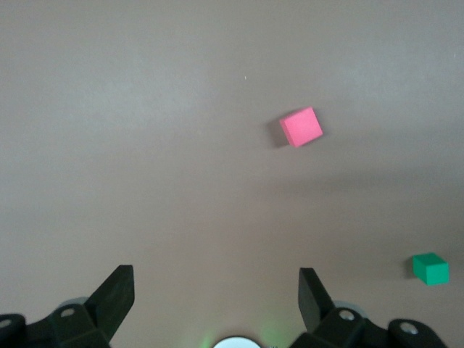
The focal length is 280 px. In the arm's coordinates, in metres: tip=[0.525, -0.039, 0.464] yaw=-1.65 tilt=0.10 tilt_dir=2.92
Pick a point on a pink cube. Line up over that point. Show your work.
Pink cube: at (300, 126)
Spot straight below the gripper: (232, 166)
Gap right in the image ≈ 0.135 m
Gap up in the image ≈ 0.084 m
Image right, in the arm's axes = (cos(yaw), sin(yaw)) = (cos(-1.65), sin(-1.65)) = (-0.079, -0.997)
Image up, in the arm's axes = (-sin(yaw), cos(yaw)) = (0.997, -0.079)
Move = gap right × image right + gap up × image up = 0.135 × (-0.079, -0.997) + 0.084 × (0.997, -0.079) = (0.073, -0.141) m
Target = tip + move = (0.525, -0.039) + (0.073, -0.141) = (0.598, -0.180) m
Length of the move = √(0.073² + (-0.141)²) = 0.159 m
Already lined up (within 0.02 m)? 0.159 ≥ 0.02, so no
